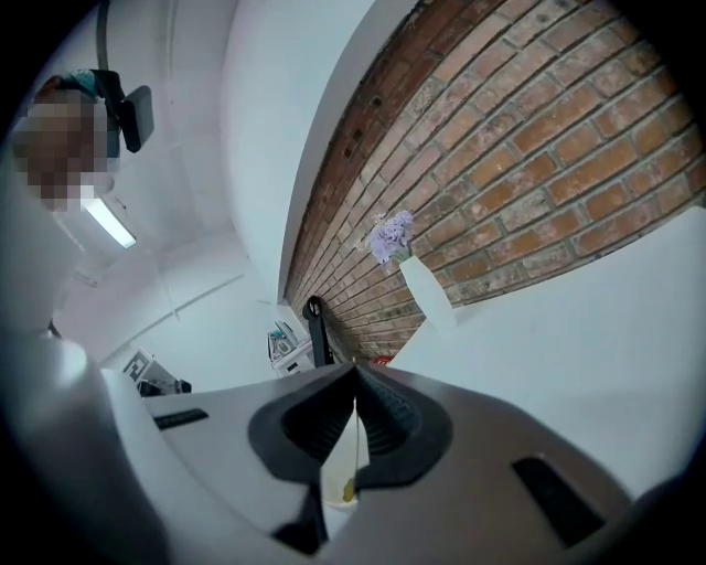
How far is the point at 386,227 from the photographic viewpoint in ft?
1.177

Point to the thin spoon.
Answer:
(349,489)

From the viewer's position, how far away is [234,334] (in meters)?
2.072

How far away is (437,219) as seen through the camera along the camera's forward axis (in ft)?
1.349

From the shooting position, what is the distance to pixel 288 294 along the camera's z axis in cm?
218.6

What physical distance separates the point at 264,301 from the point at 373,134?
8.573ft

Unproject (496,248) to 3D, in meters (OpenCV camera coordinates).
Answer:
(0.345, -0.081, 0.328)

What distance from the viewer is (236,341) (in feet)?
6.729

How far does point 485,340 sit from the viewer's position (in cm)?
27.6

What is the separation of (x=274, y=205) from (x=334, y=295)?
65.8 cm

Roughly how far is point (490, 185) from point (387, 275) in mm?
452

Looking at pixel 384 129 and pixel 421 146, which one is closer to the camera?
pixel 421 146

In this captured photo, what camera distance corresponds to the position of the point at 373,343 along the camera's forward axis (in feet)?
3.323

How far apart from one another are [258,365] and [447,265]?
8.555ft

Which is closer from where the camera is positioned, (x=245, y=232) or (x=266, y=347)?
(x=245, y=232)

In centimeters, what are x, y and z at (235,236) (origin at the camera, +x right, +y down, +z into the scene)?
(-215.6, -82.2, 258.8)

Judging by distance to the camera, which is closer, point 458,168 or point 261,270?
point 458,168

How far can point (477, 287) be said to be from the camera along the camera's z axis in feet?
1.331
